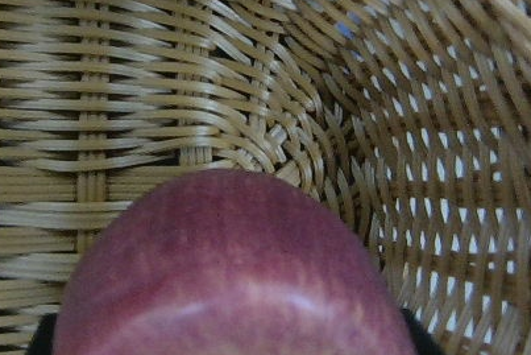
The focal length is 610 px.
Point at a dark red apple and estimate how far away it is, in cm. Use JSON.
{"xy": [225, 308], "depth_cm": 11.2}
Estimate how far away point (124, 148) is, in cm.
19.1
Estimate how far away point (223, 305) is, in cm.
11.2
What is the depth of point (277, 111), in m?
0.202
